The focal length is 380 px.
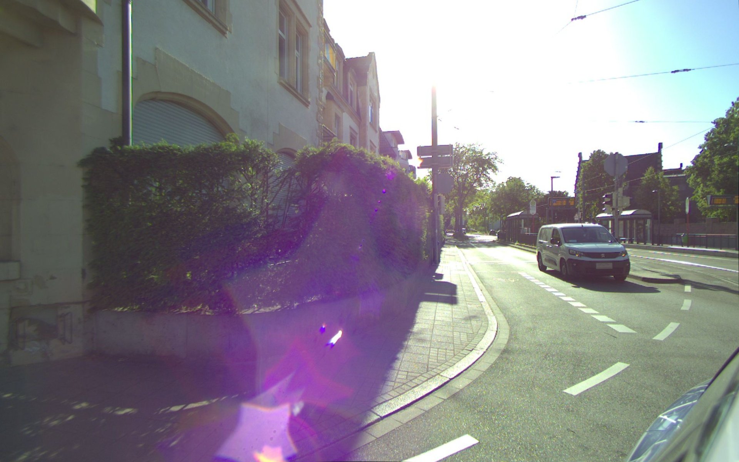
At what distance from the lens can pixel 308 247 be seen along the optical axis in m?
4.58

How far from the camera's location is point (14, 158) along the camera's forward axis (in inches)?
163

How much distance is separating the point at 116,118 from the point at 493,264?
1597cm

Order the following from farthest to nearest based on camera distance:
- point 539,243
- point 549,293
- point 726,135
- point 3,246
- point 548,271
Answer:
point 726,135 → point 539,243 → point 548,271 → point 549,293 → point 3,246

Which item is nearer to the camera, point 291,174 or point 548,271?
point 291,174

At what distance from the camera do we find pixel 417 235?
311 inches

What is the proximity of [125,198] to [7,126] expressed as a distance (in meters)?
1.29

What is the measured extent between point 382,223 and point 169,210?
2852 mm

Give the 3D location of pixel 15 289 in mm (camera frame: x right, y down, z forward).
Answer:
(-3715, 641, 4065)

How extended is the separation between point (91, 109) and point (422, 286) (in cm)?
770

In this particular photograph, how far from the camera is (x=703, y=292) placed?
9.18 meters

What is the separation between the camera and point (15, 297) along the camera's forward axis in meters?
4.07

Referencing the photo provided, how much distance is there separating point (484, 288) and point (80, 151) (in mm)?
9119

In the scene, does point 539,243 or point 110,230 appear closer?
point 110,230

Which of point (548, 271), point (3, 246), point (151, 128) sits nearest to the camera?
point (3, 246)

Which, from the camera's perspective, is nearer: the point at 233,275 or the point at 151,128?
the point at 233,275

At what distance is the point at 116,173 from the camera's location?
460cm

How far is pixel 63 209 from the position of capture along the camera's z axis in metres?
4.31

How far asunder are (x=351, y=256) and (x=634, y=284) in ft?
31.4

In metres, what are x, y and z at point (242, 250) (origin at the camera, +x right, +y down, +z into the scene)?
(-1.34, 0.26, 4.19)

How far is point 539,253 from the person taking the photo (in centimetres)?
1564

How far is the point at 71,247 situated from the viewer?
14.3 feet

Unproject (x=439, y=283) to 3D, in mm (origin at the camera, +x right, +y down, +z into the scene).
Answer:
(2045, 1507, 10444)
